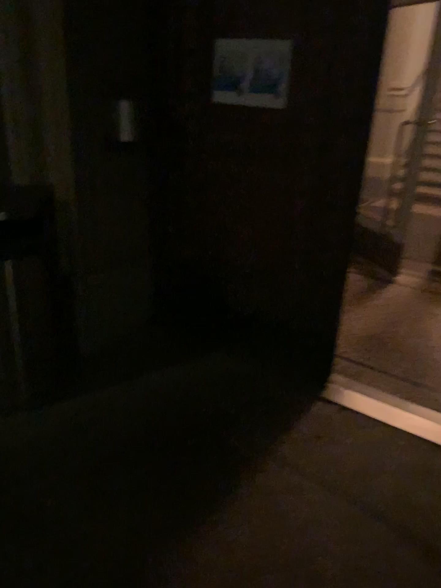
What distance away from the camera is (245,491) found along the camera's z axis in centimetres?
199

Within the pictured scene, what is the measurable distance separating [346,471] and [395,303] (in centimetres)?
199

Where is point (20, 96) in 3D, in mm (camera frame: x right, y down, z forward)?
(-960, -922, 2367)

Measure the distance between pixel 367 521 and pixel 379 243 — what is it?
268cm

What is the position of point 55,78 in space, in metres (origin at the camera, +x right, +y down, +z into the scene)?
(-0.78, -0.99, 2.32)

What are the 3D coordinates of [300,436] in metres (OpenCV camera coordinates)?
(0.38, 0.70, 2.32)

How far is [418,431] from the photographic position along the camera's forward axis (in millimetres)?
2355

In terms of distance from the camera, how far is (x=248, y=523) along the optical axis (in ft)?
6.07

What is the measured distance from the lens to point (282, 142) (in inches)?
94.1

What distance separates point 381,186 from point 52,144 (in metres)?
2.64

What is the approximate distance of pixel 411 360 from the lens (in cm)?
305

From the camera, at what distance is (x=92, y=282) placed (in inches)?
112

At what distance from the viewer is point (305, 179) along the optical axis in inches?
93.3

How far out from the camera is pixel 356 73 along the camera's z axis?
2.08 metres

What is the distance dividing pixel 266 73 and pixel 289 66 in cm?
12

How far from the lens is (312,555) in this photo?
175 cm
